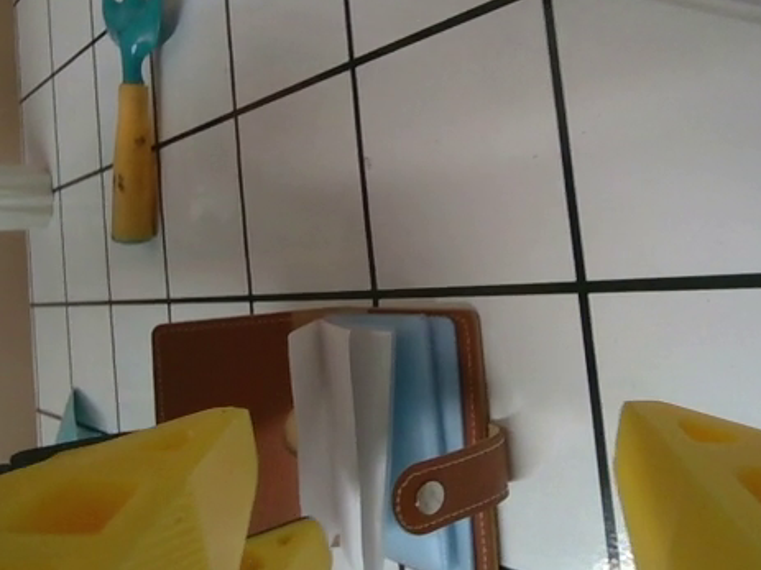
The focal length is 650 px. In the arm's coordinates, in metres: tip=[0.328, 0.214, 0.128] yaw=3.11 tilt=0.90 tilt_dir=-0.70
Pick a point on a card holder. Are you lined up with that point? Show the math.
Card holder: pixel (232, 360)
Going straight down, the gripper lands at: (734, 335)
Gap right in the image ≈ -0.192 m
Gap up in the image ≈ -0.024 m
Image right, in the arm's axes = (cos(yaw), sin(yaw)) = (cos(3.11), sin(3.11)) = (-1.000, 0.032)
Image up, in the arm's axes = (-sin(yaw), cos(yaw)) = (-0.032, -1.000)
Move = gap right × image right + gap up × image up = -0.192 × (-1.000, 0.032) + (-0.024) × (-0.032, -1.000) = (0.193, 0.018) m
New position = tip + move = (0.328, 0.214) + (0.193, 0.018) = (0.521, 0.232) m
Length of the move = √(0.193² + 0.018²) = 0.194 m
Lined up (within 0.02 m)? 0.194 ≥ 0.02, so no
